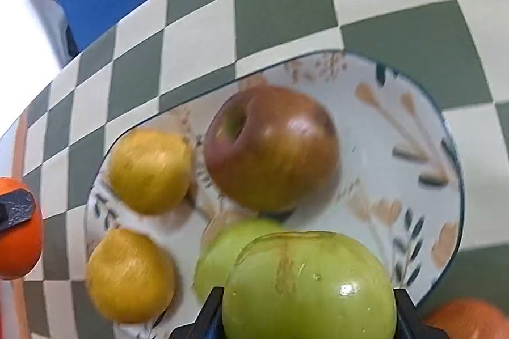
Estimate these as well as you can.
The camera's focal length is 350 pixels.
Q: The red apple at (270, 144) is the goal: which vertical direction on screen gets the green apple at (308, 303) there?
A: up
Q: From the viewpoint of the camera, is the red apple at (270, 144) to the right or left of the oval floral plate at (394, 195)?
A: left
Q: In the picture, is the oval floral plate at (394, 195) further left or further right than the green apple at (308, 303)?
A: right
